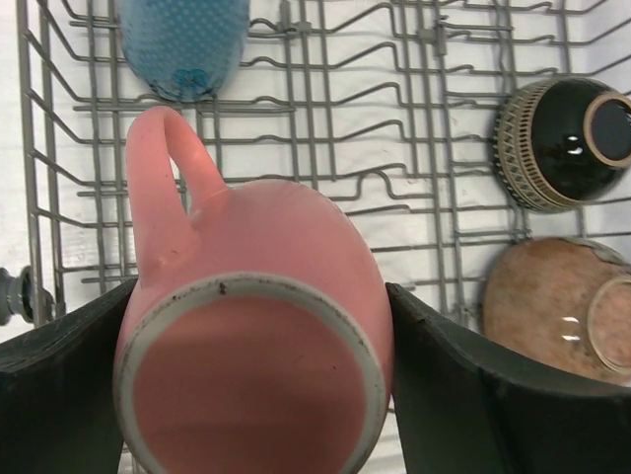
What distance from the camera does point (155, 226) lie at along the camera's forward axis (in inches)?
3.83

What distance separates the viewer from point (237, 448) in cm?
9.6

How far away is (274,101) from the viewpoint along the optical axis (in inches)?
12.62

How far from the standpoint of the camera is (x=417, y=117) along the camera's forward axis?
0.358 meters

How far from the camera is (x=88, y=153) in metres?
0.285

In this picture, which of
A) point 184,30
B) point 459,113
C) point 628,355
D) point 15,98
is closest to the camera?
point 184,30

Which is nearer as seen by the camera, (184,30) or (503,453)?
(503,453)

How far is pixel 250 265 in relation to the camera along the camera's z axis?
88 millimetres

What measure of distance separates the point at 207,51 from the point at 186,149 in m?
0.139

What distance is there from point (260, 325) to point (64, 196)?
25.5 centimetres

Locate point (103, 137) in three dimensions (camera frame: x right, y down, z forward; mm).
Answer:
(-149, -70, 288)

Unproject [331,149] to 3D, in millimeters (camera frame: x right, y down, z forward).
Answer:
(12, -67, 333)

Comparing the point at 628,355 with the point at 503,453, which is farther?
the point at 628,355

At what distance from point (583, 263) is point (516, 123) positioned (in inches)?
4.54

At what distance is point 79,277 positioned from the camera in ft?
0.914

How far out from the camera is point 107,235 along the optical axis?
286 mm

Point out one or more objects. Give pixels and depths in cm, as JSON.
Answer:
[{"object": "pink ceramic handled cup", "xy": [258, 247], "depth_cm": 9.3}]

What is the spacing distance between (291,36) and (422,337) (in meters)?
0.284
